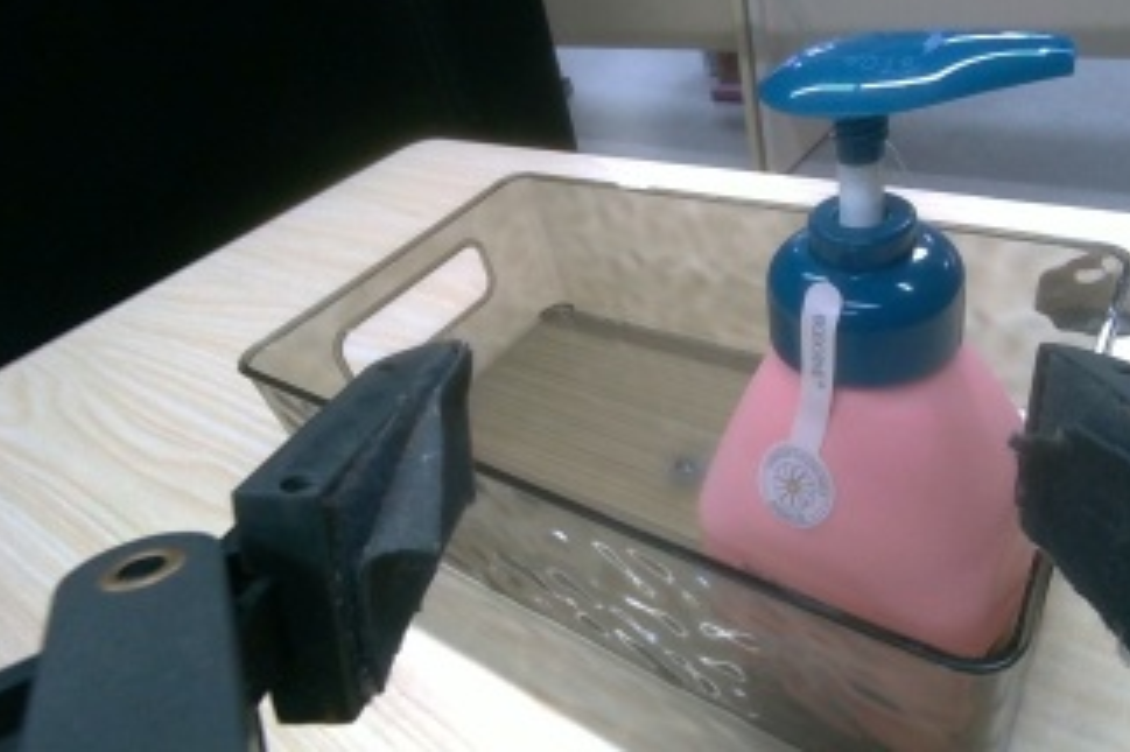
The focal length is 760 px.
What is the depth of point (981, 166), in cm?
177.6
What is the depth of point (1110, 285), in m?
0.235
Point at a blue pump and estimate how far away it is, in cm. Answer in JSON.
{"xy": [862, 78], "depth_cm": 11.7}
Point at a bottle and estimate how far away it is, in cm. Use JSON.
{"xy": [858, 487], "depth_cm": 14.6}
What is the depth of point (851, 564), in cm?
15.0
